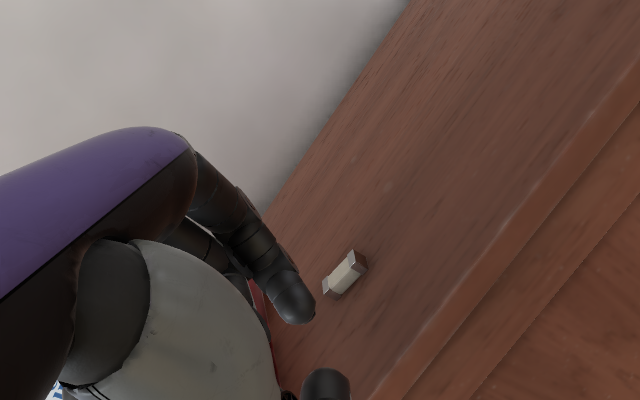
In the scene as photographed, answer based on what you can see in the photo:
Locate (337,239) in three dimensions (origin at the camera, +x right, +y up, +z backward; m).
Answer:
(0.016, -0.037, -0.429)

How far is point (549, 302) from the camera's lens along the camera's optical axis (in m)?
0.315

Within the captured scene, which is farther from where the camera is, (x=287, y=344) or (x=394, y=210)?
(x=287, y=344)

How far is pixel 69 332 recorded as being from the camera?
0.105 meters

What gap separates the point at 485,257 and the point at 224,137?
457 millimetres

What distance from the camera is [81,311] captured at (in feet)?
0.364

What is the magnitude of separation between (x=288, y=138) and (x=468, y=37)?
308 mm

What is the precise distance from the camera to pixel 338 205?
0.467 m

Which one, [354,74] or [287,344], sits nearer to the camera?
[287,344]

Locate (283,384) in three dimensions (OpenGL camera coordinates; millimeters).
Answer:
(-30, -151, -374)

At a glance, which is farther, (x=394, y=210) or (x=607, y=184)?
(x=394, y=210)

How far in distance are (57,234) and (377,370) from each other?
0.226m

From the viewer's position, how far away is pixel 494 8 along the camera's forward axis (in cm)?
40.7

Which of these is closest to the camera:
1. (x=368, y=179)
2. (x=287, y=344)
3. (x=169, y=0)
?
(x=287, y=344)

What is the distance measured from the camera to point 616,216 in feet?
0.961

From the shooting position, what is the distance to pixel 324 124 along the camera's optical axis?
0.666 meters

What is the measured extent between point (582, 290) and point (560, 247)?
0.051m

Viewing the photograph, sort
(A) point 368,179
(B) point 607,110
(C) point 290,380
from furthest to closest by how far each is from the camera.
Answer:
(A) point 368,179 > (C) point 290,380 > (B) point 607,110

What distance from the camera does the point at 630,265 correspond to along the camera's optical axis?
320mm

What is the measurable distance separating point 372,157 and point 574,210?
21.0 centimetres

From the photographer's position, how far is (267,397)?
0.153 metres

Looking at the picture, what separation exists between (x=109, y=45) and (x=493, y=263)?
53.0 centimetres

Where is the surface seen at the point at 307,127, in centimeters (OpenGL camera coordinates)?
(-1.8, 10.5, -66.2)
